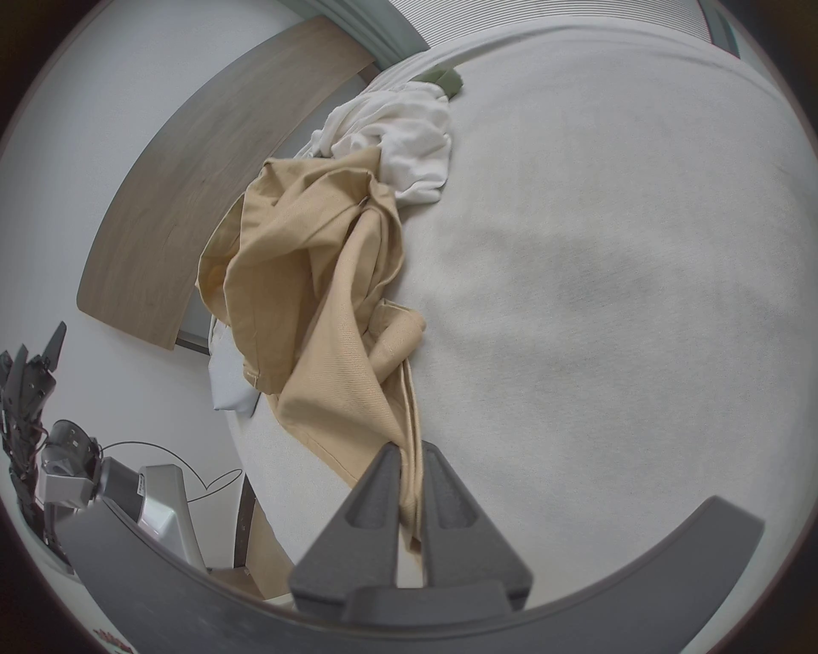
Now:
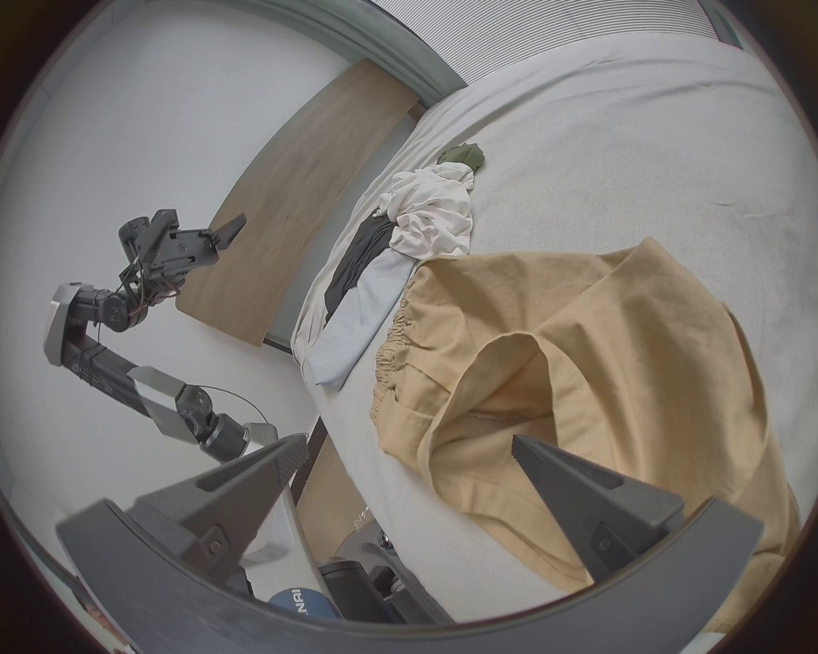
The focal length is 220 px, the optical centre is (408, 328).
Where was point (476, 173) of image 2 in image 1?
[451, 99]
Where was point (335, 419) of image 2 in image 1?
[251, 457]
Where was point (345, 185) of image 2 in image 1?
[277, 144]
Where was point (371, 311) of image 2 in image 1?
hidden
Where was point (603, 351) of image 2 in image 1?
moved
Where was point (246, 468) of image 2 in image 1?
on the gripper
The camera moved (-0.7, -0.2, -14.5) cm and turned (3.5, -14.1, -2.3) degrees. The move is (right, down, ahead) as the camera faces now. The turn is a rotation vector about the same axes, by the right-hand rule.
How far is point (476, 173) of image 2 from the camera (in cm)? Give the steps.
Match in image 1: (451, 99)
Lens distortion: too large to triangulate
Depth ≈ 35.3 cm
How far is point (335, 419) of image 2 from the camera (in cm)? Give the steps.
Match in image 1: (251, 457)
Lens distortion: too large to triangulate
Depth ≈ 37.6 cm
